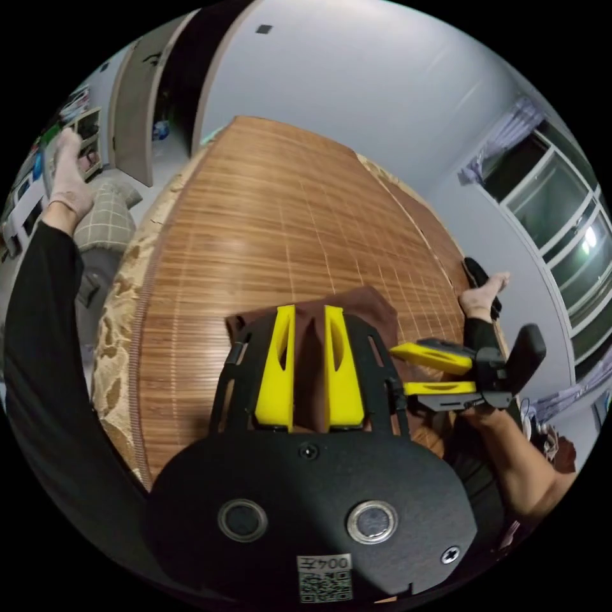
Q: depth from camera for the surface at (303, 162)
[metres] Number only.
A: 0.528
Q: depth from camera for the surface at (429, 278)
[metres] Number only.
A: 0.503
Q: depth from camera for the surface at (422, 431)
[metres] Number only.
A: 0.245
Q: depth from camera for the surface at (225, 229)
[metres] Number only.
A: 0.252
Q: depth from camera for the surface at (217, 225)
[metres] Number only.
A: 0.249
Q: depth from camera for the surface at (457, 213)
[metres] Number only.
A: 1.626
